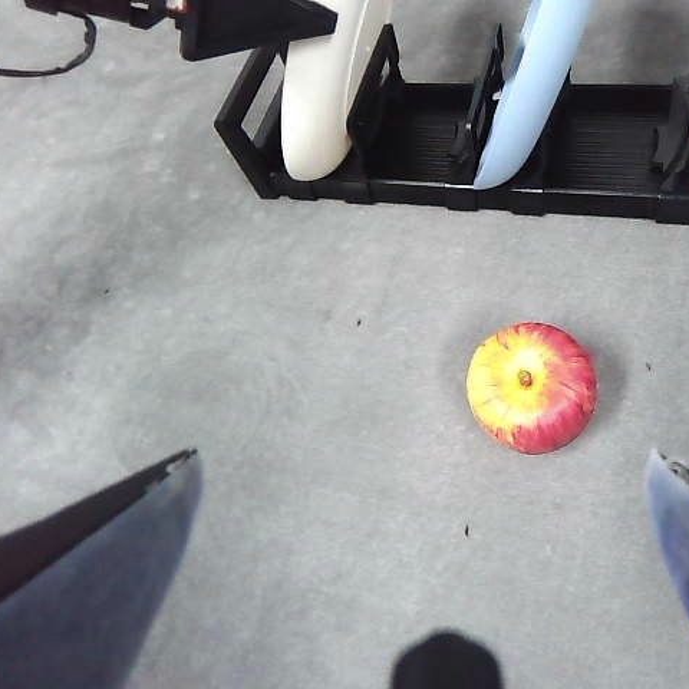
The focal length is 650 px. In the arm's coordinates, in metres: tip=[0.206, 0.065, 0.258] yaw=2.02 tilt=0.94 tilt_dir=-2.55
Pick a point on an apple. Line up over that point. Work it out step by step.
Apple: pixel (530, 386)
Going straight down, the gripper lands at: (519, 636)
Offset right in the image ≈ 0.017 m
Offset up in the image ≈ 0.113 m
Image right, in the arm's axes = (cos(yaw), sin(yaw)) = (cos(2.02), sin(2.02)) = (-0.434, 0.901)
Image up, in the arm's axes = (-sin(yaw), cos(yaw)) = (-0.901, -0.434)
Move = offset right × image right + offset up × image up = 0.017 × (-0.434, 0.901) + 0.113 × (-0.901, -0.434) = (-0.109, -0.034) m
Target = tip + move = (0.206, 0.065) + (-0.109, -0.034) = (0.097, 0.031) m
Distance to move = √((-0.109)² + (-0.034)²) = 0.114 m
Lined up before moving (within 0.02 m)? 0.114 ≥ 0.02, so no
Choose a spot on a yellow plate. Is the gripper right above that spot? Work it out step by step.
Yellow plate: pixel (327, 86)
Going straight down, the gripper lands at: (519, 636)
Offset right in the image ≈ -0.088 m
Offset up in the image ≈ 0.283 m
Image right, in the arm's axes = (cos(yaw), sin(yaw)) = (cos(2.02), sin(2.02)) = (-0.434, 0.901)
Image up, in the arm's axes = (-sin(yaw), cos(yaw)) = (-0.901, -0.434)
Move = offset right × image right + offset up × image up = -0.088 × (-0.434, 0.901) + 0.283 × (-0.901, -0.434) = (-0.217, -0.202) m
Target = tip + move = (0.206, 0.065) + (-0.217, -0.202) = (-0.011, -0.137) m
Distance to move = √((-0.217)² + (-0.202)²) = 0.296 m
Lined up (within 0.02 m)? 0.296 ≥ 0.02, so no
